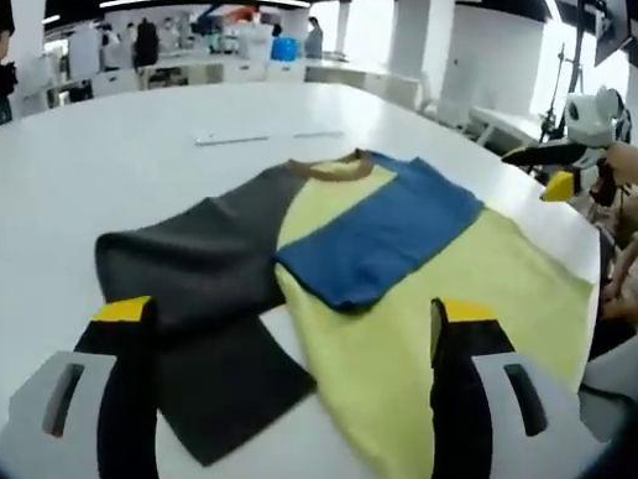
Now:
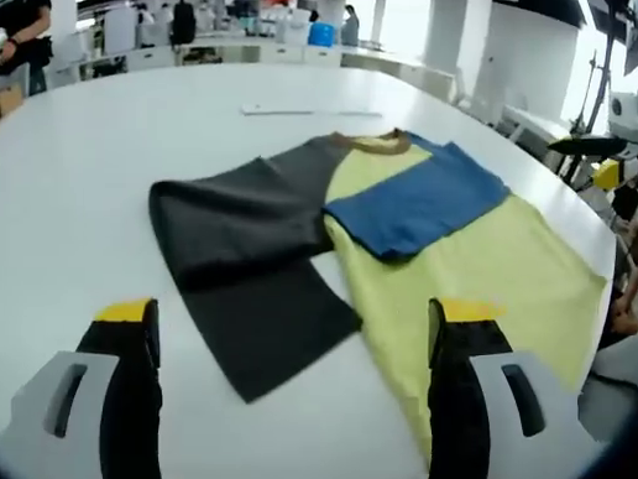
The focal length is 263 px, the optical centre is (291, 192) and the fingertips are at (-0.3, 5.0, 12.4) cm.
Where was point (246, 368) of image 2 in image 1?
[201, 433]
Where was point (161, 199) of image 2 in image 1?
[107, 255]
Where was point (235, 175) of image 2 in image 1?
[182, 220]
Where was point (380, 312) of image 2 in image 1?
[337, 371]
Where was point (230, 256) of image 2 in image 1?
[176, 317]
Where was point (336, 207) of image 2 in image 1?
[288, 253]
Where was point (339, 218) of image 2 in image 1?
[290, 267]
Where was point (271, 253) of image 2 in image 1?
[217, 311]
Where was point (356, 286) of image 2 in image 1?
[310, 345]
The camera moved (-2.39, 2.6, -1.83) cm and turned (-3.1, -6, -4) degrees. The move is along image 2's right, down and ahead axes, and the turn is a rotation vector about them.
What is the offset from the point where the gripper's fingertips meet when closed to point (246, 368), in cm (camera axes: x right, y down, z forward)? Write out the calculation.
Same point in image 1: (201, 433)
Lens distortion: too large to triangulate
Depth ≈ 12.5 cm
Right of the camera ≈ -2.6 cm
Down from the camera ≈ 10.1 cm
Offset = (right, down, depth) - fingertips = (-2.6, 10.1, 12.5) - (-0.3, 5.0, 12.4) = (-2.3, 5.1, 0.1) cm
Would the fingertips close on that exact spot? no
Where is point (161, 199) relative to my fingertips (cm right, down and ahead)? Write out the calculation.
Same point in image 1: (107, 255)
Lens distortion: too large to triangulate
Depth ≈ 22.2 cm
Right of the camera ≈ -12.0 cm
Down from the camera ≈ 0.7 cm
Offset = (right, down, depth) - fingertips = (-12.0, 0.7, 22.2) - (-0.3, 5.0, 12.4) = (-11.7, -4.3, 9.8) cm
Would the fingertips close on that exact spot? no
